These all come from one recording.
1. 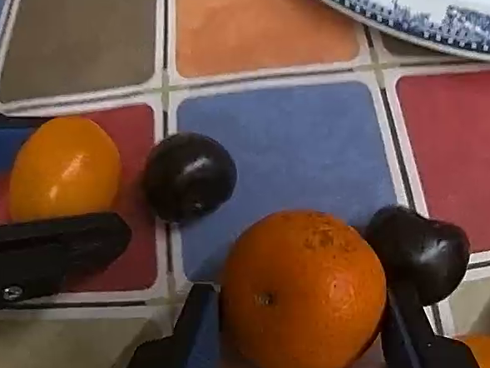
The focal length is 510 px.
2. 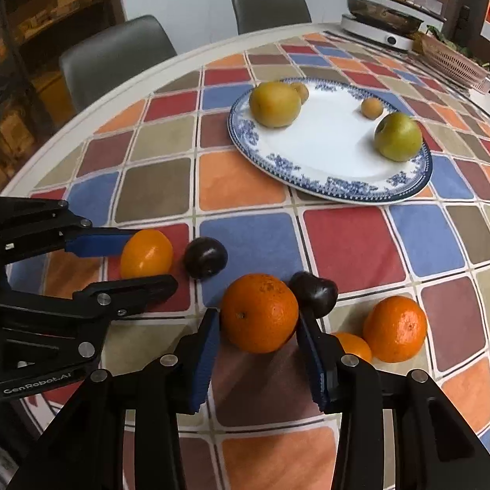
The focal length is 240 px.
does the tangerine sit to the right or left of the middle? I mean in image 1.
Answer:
left
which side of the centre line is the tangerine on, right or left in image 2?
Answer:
left
